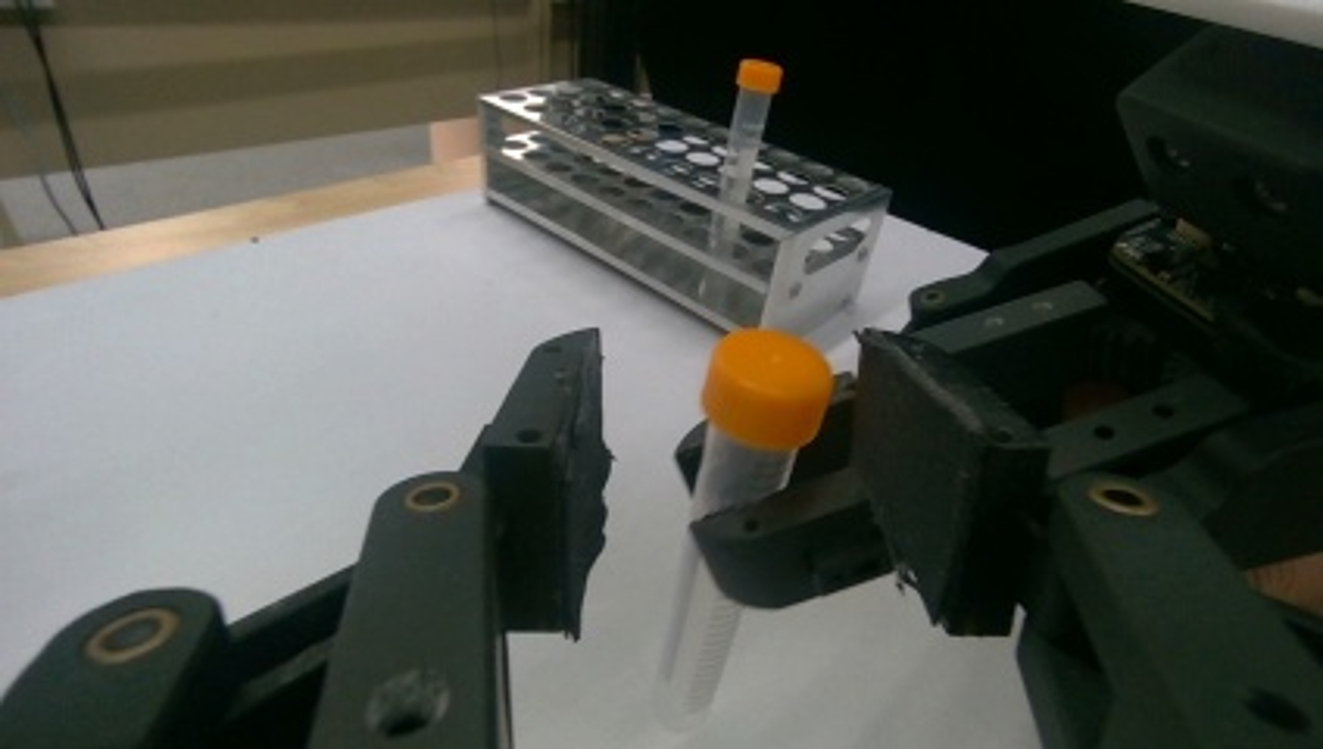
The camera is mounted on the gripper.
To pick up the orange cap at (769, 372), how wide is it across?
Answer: Best guess: 2.1 centimetres.
